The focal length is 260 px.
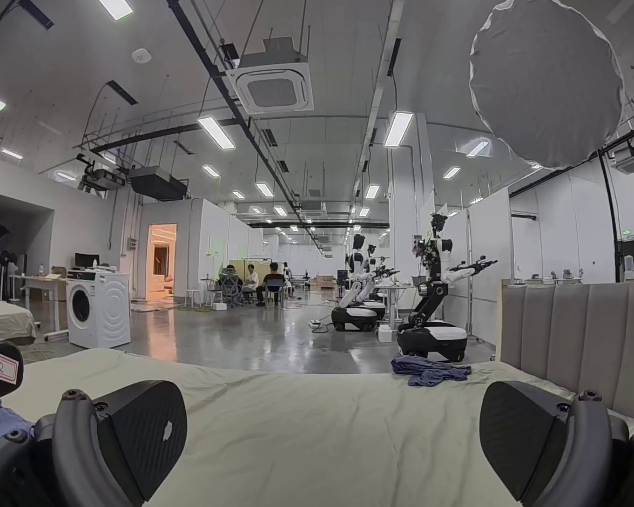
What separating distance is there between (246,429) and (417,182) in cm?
686.0

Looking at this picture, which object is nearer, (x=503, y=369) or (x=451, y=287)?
(x=503, y=369)

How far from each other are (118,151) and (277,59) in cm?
639.9

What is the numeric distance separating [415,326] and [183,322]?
4.152m

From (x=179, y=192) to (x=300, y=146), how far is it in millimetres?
3829

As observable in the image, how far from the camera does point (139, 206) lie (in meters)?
7.116

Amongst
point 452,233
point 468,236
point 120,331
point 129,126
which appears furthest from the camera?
point 129,126

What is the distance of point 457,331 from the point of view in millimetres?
2401

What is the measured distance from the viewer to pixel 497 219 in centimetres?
252.1

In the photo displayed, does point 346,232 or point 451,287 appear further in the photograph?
point 346,232

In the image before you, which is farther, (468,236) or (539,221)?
(539,221)

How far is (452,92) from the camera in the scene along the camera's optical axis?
501.6 cm

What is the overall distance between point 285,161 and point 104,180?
571.0cm

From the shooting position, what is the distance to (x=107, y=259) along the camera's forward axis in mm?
6265

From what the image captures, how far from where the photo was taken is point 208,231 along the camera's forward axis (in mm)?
7221

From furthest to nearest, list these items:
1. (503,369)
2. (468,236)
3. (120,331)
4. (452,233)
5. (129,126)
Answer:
(129,126), (452,233), (468,236), (120,331), (503,369)

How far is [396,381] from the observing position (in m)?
0.898

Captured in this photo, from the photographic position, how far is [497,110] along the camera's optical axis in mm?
1021

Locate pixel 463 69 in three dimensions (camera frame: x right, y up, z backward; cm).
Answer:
(302.8, 393.3, -414.3)

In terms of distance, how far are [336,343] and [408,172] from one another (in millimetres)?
5014

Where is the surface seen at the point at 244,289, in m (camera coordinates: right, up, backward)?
(-1.924, -0.946, -6.779)

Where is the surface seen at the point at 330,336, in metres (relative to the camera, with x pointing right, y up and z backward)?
(0.203, -1.270, -3.927)

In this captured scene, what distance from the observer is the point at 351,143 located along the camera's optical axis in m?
7.476
